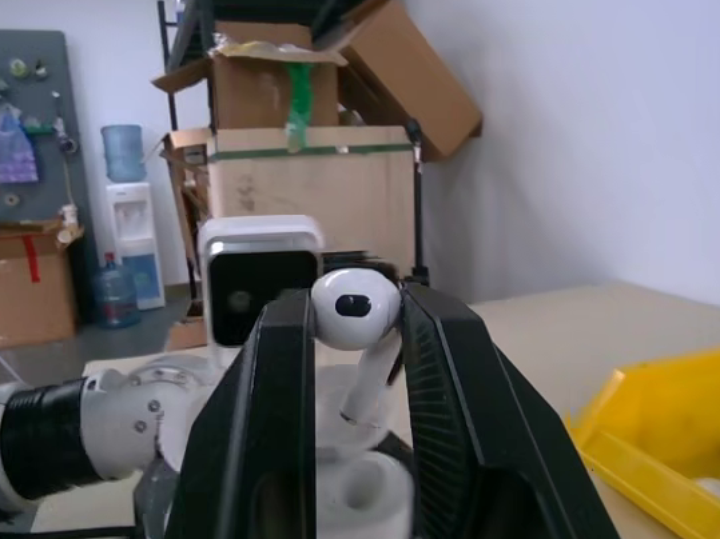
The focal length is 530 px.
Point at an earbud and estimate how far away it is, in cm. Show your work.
Location: (357, 302)
Edge pixels: (355, 268), (355, 350)
Size in pixels = 350 - 268 = 82 px
Physical size: about 1.7 cm
Depth = focal length * physical size / size in pixels = 530 * 1.7 / 82 = 11.0 cm
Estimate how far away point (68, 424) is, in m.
0.259
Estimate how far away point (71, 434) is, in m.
0.258
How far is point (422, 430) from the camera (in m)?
0.074
